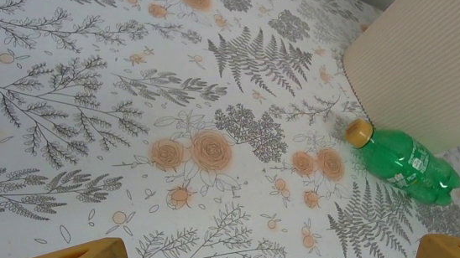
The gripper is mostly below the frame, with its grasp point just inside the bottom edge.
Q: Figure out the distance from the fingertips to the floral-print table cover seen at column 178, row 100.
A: 24.3 cm.
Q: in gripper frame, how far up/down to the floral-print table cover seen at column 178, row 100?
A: Down 3.7 cm.
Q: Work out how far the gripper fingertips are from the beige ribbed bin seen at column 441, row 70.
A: 34.9 cm.
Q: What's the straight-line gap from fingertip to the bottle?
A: 31.3 cm.
